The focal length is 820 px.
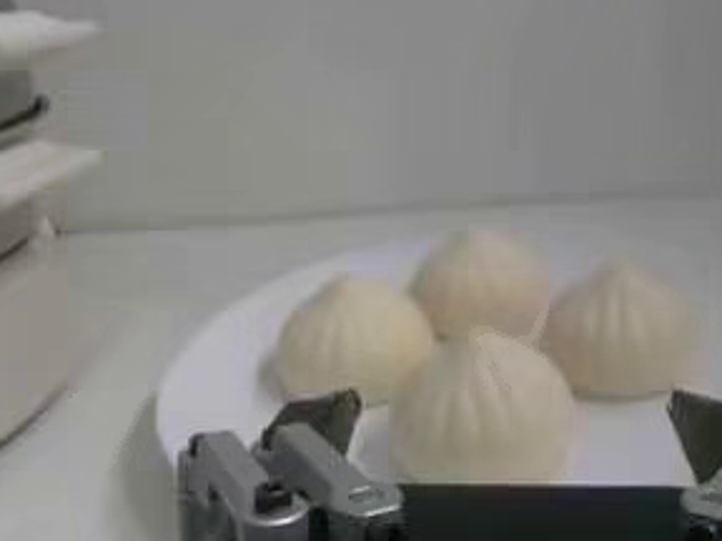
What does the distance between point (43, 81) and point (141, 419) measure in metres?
0.34

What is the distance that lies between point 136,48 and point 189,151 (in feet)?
0.29

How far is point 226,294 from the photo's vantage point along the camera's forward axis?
1.927ft

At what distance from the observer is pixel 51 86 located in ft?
2.19

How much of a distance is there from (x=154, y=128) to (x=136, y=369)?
244mm

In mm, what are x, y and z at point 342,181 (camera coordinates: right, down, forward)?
(-13, -72, 671)

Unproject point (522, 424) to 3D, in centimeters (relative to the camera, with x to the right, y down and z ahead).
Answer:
(6.1, 5.7, 30.4)

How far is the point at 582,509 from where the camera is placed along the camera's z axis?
15.9cm

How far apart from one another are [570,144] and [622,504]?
51.5 cm

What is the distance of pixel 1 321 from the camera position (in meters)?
0.41

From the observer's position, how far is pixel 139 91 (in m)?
0.66

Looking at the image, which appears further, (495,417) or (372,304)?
(372,304)

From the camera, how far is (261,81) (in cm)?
64.8

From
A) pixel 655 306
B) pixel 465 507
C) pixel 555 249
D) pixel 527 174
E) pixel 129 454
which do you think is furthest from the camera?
pixel 527 174

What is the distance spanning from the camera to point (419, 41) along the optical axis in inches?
24.45

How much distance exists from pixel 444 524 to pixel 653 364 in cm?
23.4

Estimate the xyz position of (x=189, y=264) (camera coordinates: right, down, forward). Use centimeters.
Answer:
(-12.7, -0.6, 64.7)

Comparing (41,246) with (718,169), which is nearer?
(41,246)

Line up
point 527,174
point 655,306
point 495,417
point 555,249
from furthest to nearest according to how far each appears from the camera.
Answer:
point 527,174 > point 555,249 > point 655,306 > point 495,417

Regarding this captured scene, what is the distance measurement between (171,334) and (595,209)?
33.8 cm

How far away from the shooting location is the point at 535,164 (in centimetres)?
64.7

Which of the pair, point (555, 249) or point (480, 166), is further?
point (480, 166)

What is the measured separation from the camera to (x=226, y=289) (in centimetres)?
59.7
